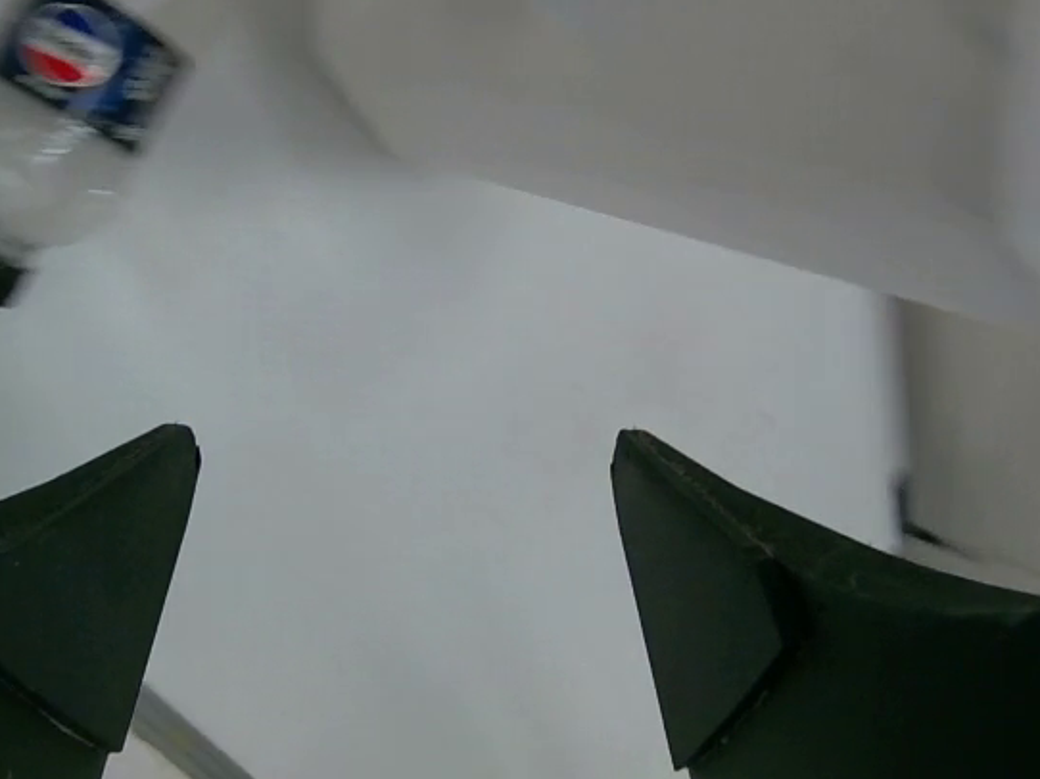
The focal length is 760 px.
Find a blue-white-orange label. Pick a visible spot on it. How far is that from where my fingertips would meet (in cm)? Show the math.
Where the fingertips would meet: at (399, 443), depth ≈ 14.9 cm
Blue-white-orange label: at (85, 58), depth ≈ 24.5 cm
Ahead = object depth − fingertip depth = 24.5 − 14.9 = 9.6 cm
Right of the fingertips ≈ -10.7 cm
Down from the fingertips ≈ -11.5 cm
Straight-line distance = √(ahead² + right² + down²) = √(9.6² + (-10.7)² + (-11.5)²) = 18.4 cm
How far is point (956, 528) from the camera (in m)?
0.916
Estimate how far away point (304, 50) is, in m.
0.344
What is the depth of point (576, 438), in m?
0.521
